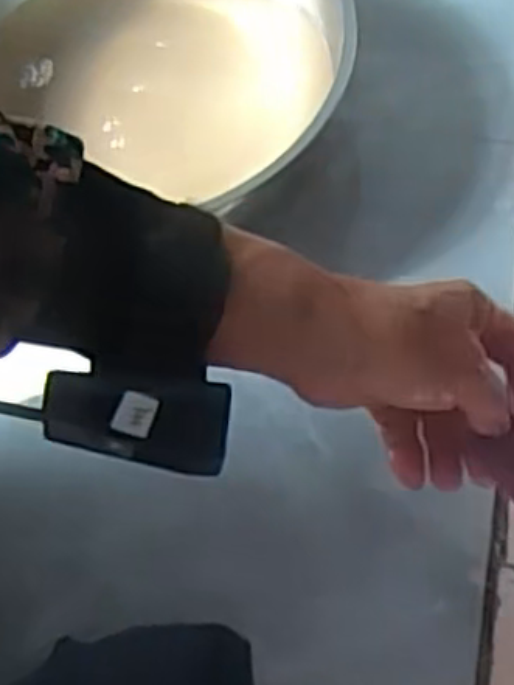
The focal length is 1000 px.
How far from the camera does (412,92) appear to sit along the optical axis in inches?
31.16

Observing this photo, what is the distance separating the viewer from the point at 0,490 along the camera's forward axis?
0.699 meters

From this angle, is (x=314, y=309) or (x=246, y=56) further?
(x=246, y=56)

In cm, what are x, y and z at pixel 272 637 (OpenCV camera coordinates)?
(1.1, 18.1, 65.4)

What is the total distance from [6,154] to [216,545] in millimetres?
374

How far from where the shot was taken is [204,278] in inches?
15.39

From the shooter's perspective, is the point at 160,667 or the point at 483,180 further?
the point at 483,180

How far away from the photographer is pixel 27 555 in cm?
68.0

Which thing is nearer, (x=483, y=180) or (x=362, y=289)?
(x=362, y=289)

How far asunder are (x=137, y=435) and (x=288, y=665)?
0.315m

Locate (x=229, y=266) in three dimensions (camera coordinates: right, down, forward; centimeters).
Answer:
(-1.1, -3.1, 39.5)

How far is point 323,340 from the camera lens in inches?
16.12

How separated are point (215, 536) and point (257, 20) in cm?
41.2

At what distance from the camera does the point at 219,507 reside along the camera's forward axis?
0.679m

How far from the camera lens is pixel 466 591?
634 millimetres

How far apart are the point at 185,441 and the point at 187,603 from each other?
0.301 metres

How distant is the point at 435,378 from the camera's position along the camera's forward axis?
0.418 metres

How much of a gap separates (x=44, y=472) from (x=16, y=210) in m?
0.376

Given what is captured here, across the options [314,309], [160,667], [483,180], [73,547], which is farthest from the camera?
[483,180]

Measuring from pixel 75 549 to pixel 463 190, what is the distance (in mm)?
383

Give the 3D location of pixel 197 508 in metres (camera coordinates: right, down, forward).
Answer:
(-0.037, 0.107, 0.683)

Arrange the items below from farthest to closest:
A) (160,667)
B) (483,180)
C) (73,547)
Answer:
(483,180) → (73,547) → (160,667)

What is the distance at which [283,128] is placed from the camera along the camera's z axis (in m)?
0.795
